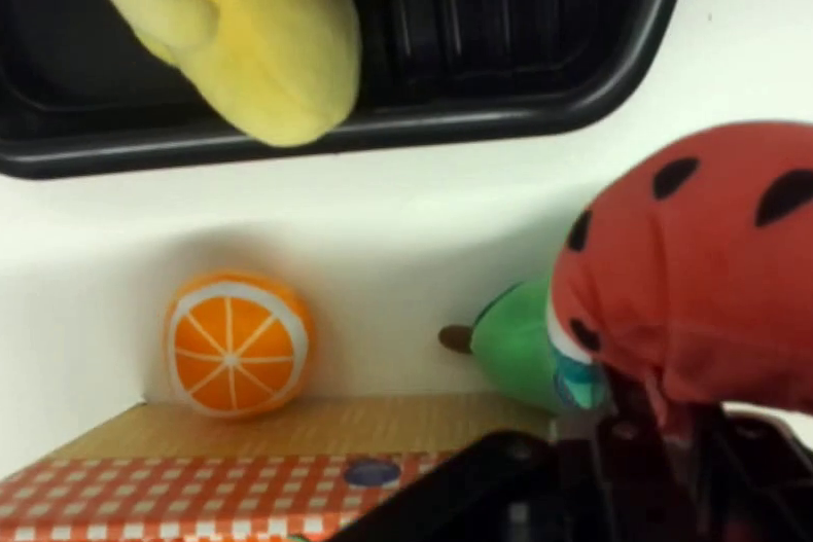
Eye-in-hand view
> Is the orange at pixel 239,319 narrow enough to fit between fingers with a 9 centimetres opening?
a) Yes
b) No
a)
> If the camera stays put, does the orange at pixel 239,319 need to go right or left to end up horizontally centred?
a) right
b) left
a)
